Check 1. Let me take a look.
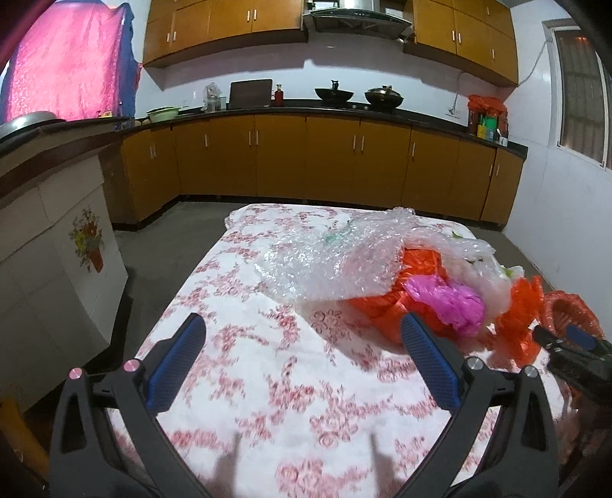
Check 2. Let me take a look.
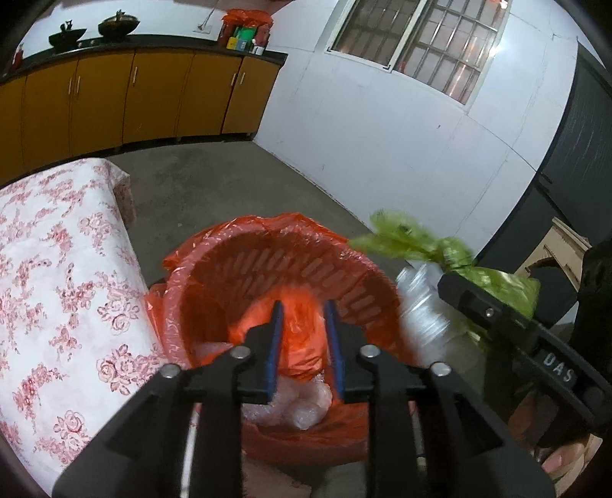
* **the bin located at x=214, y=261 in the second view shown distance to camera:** 24 cm
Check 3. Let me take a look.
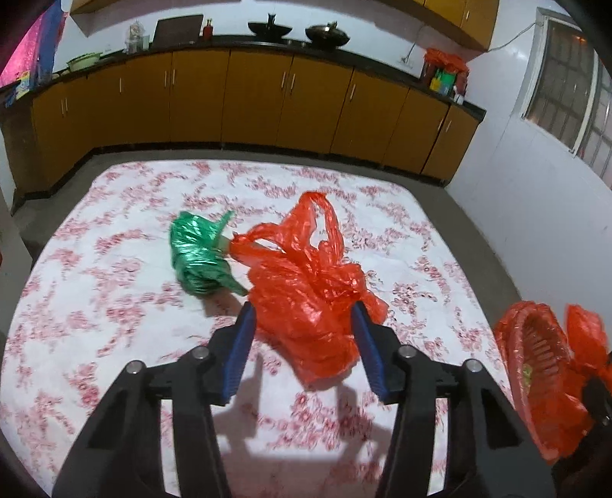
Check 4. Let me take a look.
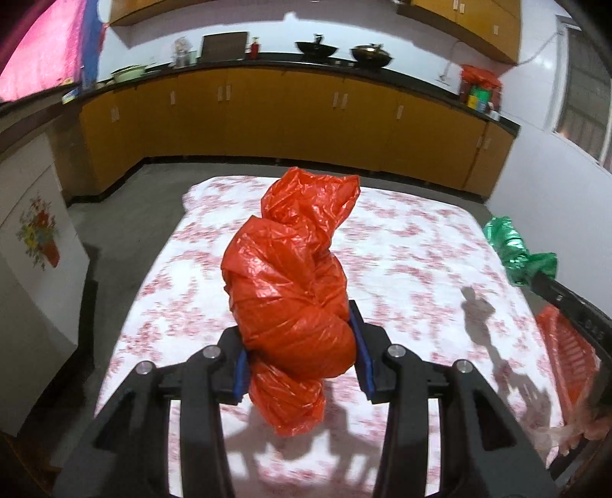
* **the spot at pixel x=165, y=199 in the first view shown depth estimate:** 166 cm
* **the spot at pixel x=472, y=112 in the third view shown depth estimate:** 128 cm
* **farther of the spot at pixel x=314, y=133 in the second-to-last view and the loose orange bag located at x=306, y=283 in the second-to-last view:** the spot at pixel x=314, y=133 in the second-to-last view
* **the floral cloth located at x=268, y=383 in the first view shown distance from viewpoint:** 19 cm
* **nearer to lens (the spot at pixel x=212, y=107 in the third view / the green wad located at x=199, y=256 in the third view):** the green wad located at x=199, y=256 in the third view
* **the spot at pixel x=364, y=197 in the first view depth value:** 171 cm
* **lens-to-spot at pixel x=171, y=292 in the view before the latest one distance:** 17 cm
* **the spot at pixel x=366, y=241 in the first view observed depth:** 25 cm
